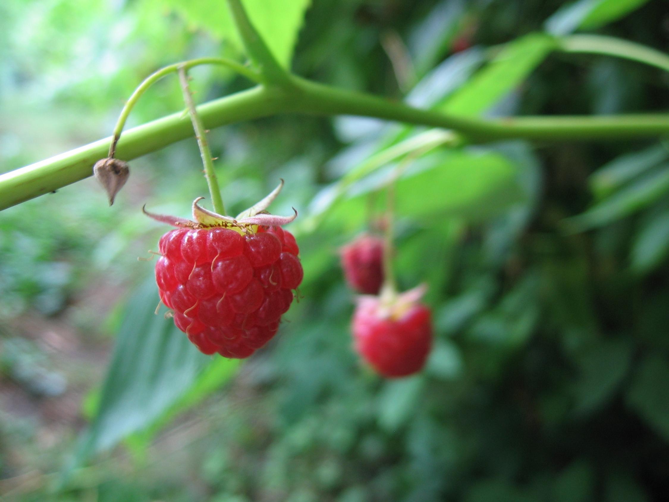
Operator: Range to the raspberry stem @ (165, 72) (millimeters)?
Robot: approximately 99 millimeters
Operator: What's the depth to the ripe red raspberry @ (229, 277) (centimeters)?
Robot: approximately 10.0 centimeters
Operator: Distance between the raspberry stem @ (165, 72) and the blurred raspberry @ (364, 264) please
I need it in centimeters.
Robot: approximately 9.1 centimeters
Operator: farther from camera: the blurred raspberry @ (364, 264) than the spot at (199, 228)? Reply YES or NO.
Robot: YES
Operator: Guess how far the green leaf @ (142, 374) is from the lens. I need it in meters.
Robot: approximately 0.164 meters
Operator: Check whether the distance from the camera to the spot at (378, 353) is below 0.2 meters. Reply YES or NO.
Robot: YES
